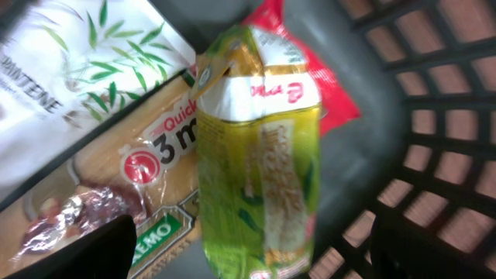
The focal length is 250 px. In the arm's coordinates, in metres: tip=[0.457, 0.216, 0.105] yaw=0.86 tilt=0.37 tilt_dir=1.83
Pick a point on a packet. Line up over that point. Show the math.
Packet: pixel (91, 51)
Spot straight below the gripper: (238, 209)
Gap right in the image: about -0.065 m
Gap up in the image: about 0.071 m
Image right, in the arm's axes = (cos(yaw), sin(yaw)) = (cos(0.86), sin(0.86)) = (0.652, 0.758)
Image up, in the arm's axes = (-sin(yaw), cos(yaw)) = (-0.758, 0.652)
Move = gap right * image right + gap up * image up = -0.065 * (0.652, 0.758) + 0.071 * (-0.758, 0.652) = (-0.096, -0.003) m
Goal = tip + move = (0.457, 0.216) + (-0.096, -0.003) = (0.361, 0.213) m
Length of the move = sqrt((-0.096)^2 + (-0.003)^2) = 0.096 m
Lined up to begin with (within 0.02 m)? 0.096 >= 0.02, so no
